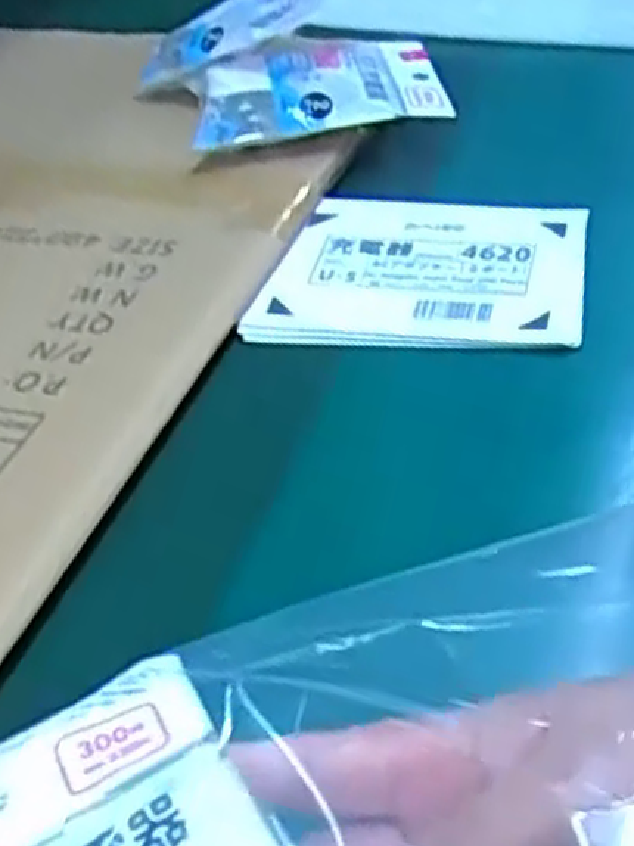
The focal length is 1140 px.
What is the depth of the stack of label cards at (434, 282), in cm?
54.3
